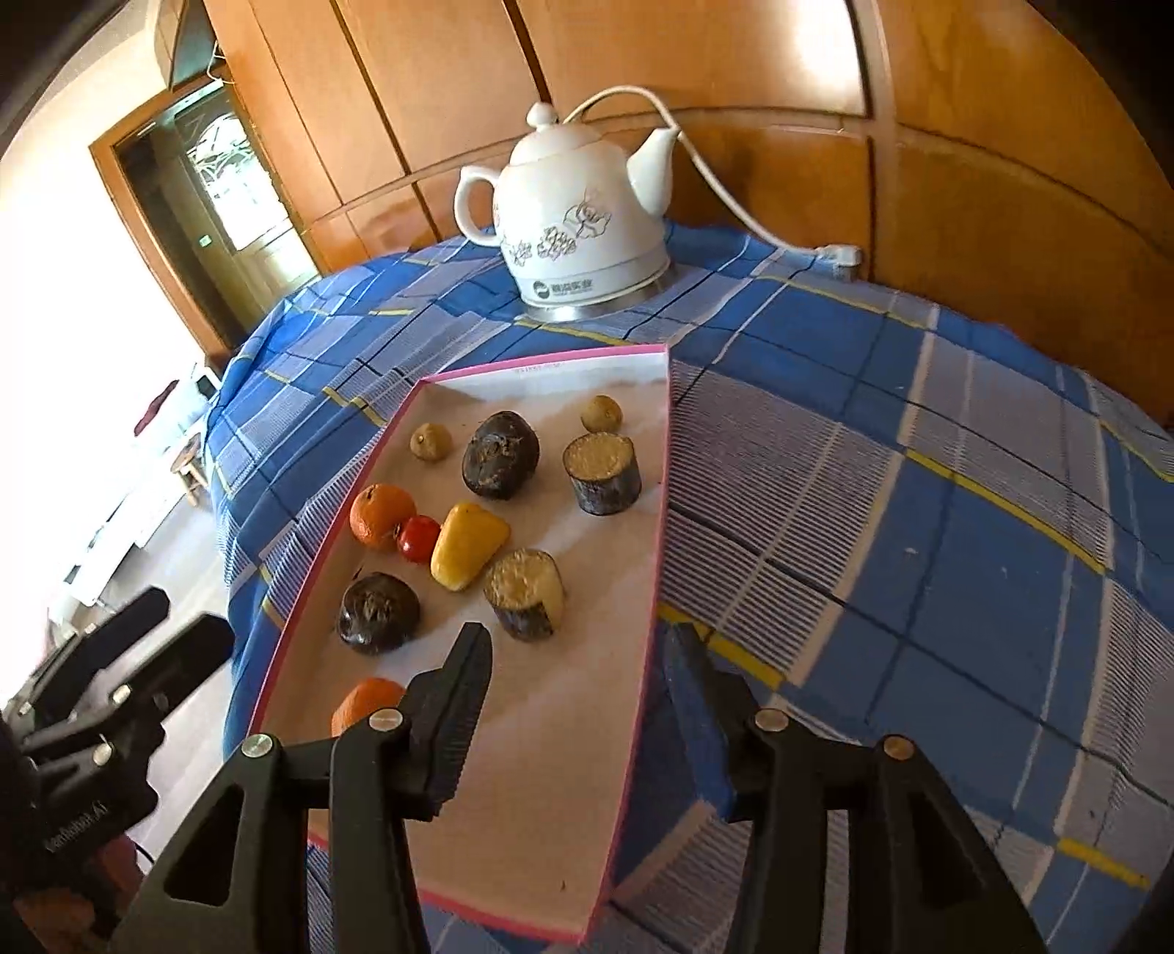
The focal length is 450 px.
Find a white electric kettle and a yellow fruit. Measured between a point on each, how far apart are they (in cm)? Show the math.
White electric kettle: pixel (577, 210), depth ≈ 29.3 cm
Yellow fruit: pixel (475, 534), depth ≈ 21.0 cm
Gap across the image ≈ 24.9 cm
Depth gap = 29.3 - 21.0 = 8.3 cm
Straight-line distance = √(gap across the image² + depth gap²) = √(24.9² + 8.3²) = 26.2 cm
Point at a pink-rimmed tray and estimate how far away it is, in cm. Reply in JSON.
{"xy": [519, 853], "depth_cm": 13.8}
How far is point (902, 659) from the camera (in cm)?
14.9
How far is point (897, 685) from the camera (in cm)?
14.3
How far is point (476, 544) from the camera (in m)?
0.21
